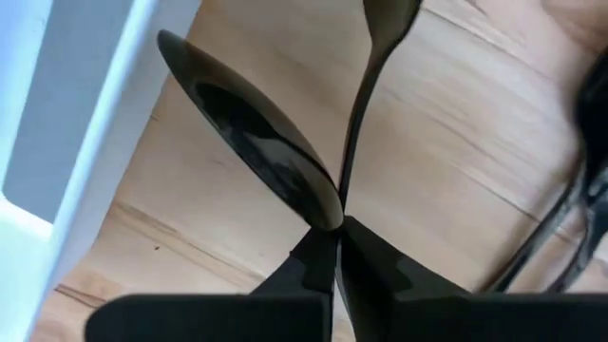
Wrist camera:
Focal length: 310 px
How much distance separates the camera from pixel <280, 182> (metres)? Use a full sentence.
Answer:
Pixel <280, 182> is at a depth of 0.082 m.
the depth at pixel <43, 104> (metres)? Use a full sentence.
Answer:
Pixel <43, 104> is at a depth of 0.112 m.
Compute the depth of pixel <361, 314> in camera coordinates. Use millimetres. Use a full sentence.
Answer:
Relative to the camera, pixel <361, 314> sits at a depth of 77 mm.
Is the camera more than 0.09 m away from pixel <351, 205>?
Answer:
Yes.
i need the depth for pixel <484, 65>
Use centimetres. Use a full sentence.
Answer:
From the lens, pixel <484, 65> is about 10.5 cm away.
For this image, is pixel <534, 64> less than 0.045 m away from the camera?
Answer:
No.
